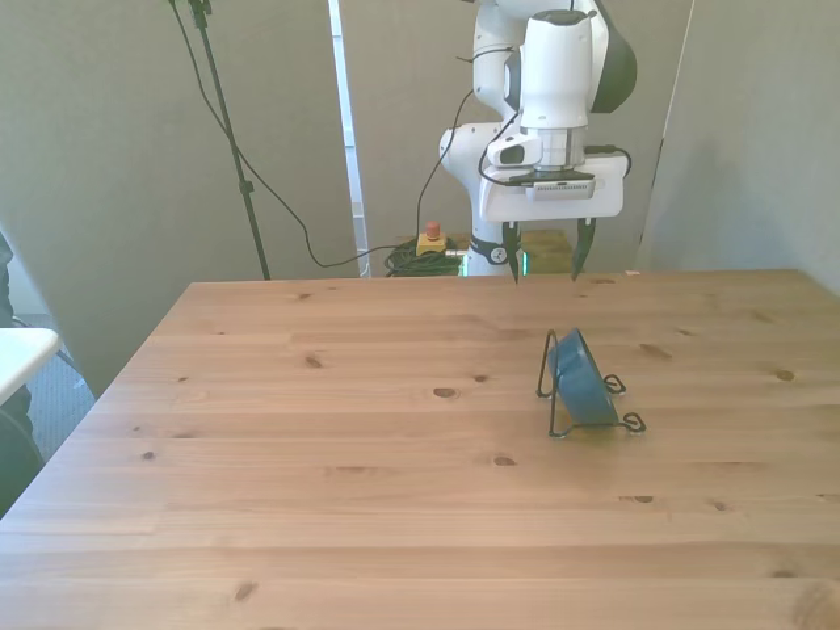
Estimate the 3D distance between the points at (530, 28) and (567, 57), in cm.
6.3
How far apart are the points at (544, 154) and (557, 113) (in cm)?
5.0
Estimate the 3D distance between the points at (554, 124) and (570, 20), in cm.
11.4
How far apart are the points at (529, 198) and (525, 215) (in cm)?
2.4
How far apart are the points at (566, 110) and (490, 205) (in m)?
0.15
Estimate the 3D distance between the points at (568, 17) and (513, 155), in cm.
16.4
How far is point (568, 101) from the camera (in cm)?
62.6
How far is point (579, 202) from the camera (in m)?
0.70
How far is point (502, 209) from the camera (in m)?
0.71
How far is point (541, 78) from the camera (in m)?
0.62
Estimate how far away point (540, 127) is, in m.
0.65
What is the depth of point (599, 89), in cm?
69.5
